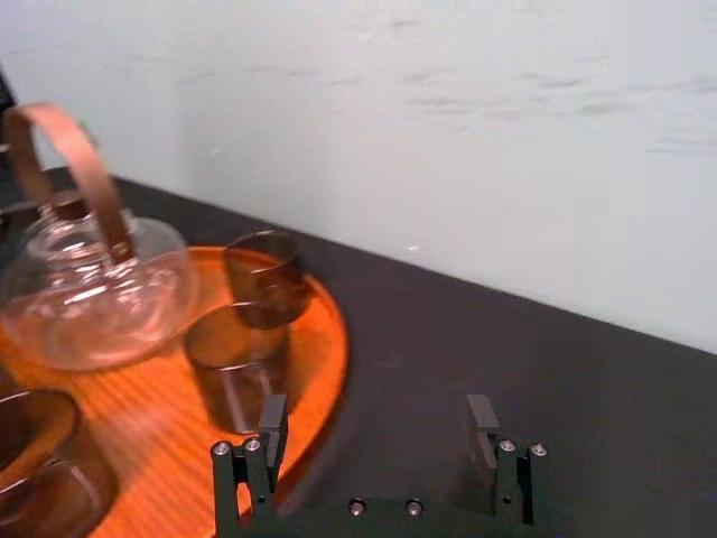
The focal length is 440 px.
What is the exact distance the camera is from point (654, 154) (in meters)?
0.314

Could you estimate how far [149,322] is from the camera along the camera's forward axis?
32.4 centimetres

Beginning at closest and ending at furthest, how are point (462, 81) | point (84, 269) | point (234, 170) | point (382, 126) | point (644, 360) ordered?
1. point (84, 269)
2. point (644, 360)
3. point (462, 81)
4. point (382, 126)
5. point (234, 170)

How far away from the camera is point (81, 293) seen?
307mm

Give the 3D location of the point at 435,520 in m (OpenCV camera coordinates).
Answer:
(0.020, 0.066, 0.119)

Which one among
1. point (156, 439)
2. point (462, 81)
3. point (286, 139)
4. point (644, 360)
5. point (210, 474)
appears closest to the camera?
point (210, 474)

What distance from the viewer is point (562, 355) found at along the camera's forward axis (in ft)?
1.130

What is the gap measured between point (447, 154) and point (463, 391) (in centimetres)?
21.4

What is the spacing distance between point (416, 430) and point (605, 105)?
26.8 cm

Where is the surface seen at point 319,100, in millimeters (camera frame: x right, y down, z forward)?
(-43, -183, 458)

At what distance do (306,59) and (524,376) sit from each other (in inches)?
14.24

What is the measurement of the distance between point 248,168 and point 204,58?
0.447ft

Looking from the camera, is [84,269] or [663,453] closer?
[663,453]

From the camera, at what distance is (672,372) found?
0.325 metres

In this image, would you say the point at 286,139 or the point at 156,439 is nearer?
the point at 156,439

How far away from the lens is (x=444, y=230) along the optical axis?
1.459 ft

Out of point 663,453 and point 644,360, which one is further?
point 644,360

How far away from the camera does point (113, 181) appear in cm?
75.1

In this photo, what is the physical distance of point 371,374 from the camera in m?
0.335

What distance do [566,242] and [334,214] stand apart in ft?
0.838

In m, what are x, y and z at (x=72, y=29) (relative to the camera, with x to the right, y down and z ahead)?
(-0.432, -0.369, 0.655)

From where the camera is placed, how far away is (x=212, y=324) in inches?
12.24

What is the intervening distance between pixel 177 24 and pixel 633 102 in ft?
1.639
